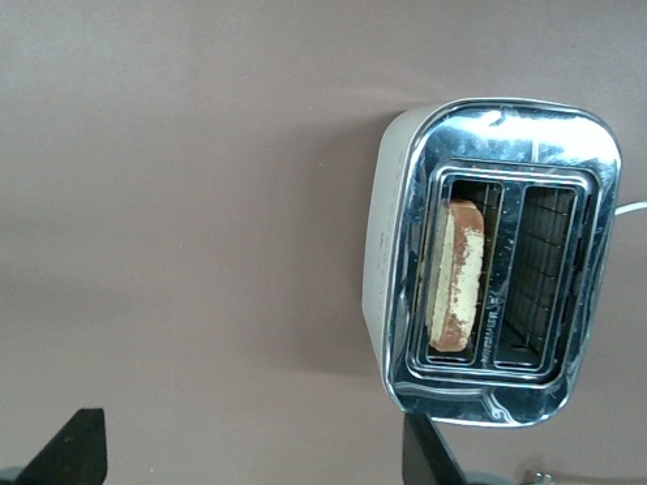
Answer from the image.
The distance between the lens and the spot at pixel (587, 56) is 516 millimetres.
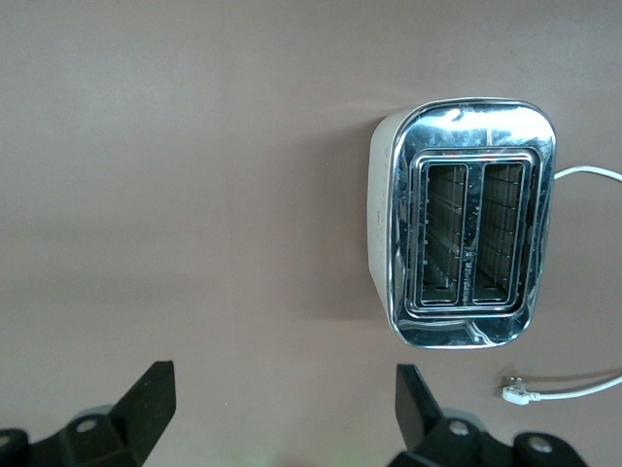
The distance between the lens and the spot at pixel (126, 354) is 597 millimetres.
